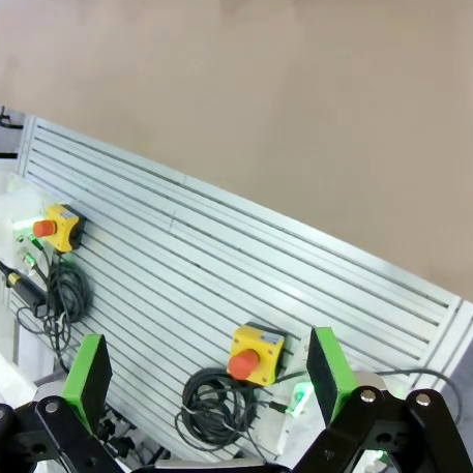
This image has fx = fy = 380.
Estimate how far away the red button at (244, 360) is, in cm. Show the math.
True size ≈ 4.9 cm
Edges: (232, 376), (253, 350)
Size in pixels = √((253 − 232)² + (376 − 350)²) = 33 px
Distance from the camera = focal length × true size ÷ size in pixels = 380 × 4.9 ÷ 33 = 56.4 cm
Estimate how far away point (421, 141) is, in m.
0.331
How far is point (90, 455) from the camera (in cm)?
7.6
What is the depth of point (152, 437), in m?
0.774
